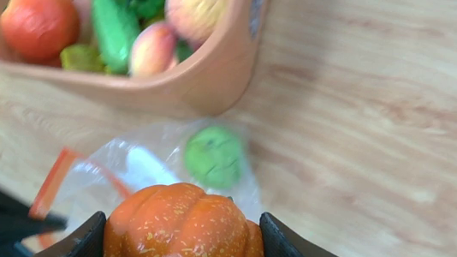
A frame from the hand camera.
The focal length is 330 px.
> To push the peach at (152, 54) off the nearer of the photo's left and right edges, which side of it do I poke, left or right?
Right
> Pushing it toward the image centre, which direction does the peach go: left or right?
Right
> If the photo were rotated 90 degrees clockwise, which would be further left: the peach or the green fruit at (215, 154)?
The green fruit
